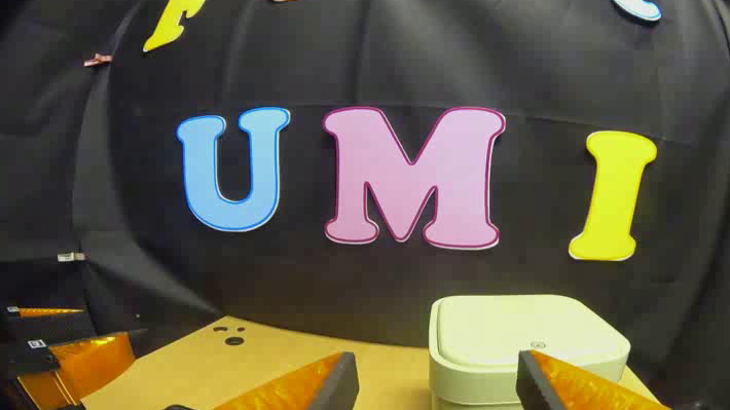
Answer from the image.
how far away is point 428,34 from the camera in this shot Roughly 0.565 m.
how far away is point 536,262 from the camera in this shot Roughly 0.592 m.
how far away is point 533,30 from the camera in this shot Roughly 0.500 m.
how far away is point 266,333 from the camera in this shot Roughly 0.822 m.
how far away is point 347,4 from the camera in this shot Roughly 0.596 m.
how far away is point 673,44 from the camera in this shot Roughly 0.391 m.
